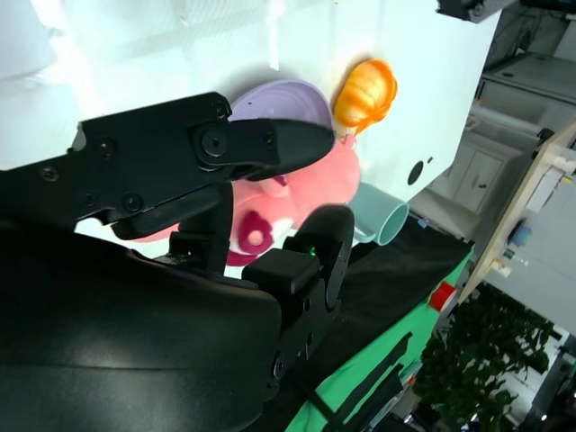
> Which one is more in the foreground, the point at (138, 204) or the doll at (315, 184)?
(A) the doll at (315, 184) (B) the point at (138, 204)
B
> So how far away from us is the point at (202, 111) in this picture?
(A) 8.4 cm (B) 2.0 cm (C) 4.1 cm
A
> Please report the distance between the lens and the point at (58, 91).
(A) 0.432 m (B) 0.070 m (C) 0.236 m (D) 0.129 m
C
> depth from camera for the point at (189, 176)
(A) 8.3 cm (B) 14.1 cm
A
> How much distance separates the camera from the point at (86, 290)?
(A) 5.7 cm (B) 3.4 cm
A
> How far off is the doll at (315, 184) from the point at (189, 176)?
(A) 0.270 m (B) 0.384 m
A
